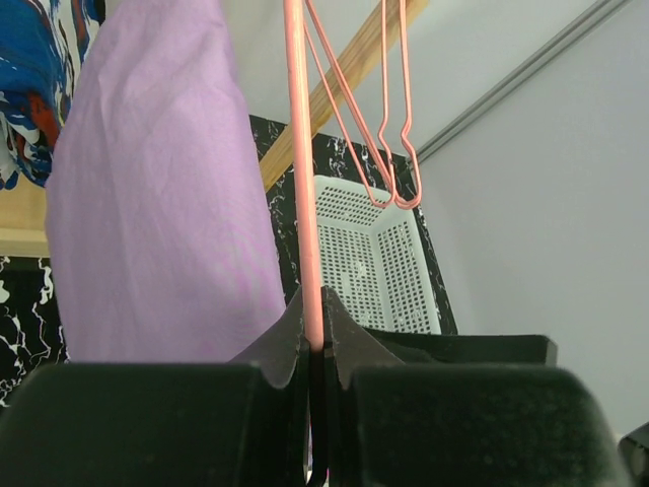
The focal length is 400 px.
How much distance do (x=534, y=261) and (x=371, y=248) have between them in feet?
1.133

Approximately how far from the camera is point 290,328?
102mm

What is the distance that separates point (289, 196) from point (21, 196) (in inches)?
17.74

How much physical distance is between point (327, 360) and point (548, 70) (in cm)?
97.7

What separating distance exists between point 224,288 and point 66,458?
13.7 centimetres

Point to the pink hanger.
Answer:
(296, 152)

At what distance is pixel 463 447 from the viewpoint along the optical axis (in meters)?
0.030

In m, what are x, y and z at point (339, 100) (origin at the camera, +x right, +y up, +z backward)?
(0.017, 0.184, -0.496)

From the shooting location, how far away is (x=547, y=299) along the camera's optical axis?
80.3 cm

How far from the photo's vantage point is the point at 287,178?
84.6 cm

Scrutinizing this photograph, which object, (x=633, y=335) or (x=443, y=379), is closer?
(x=443, y=379)

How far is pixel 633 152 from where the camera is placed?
700 mm

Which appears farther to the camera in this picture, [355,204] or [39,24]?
[355,204]

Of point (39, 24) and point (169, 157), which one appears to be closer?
point (169, 157)

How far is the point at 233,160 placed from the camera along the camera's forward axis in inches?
7.24

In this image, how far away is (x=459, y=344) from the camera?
0.207m

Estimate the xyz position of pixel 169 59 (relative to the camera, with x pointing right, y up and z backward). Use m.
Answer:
(-0.080, 0.096, -0.200)

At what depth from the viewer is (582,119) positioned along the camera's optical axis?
0.774 meters
